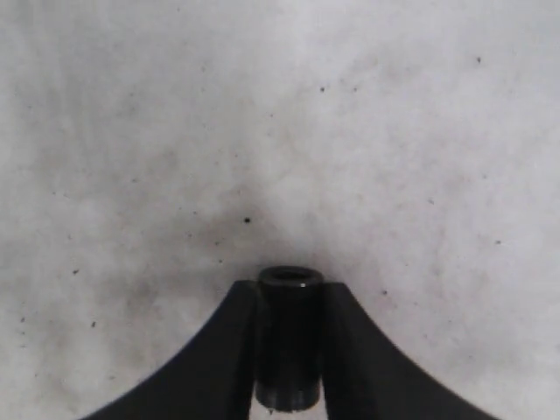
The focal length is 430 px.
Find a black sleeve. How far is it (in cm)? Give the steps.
Location: (289, 341)
Edge pixels: (260, 338), (320, 339)
Span in pixels = √((320 - 260)² + (339 - 338)²) = 60 px
True span ≈ 1.5 cm
Depth = focal length × true span / span in pixels = 430 × 1.5 / 60 = 10.8 cm
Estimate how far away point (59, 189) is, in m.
0.13
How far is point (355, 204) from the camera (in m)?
0.13
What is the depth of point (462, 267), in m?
0.13
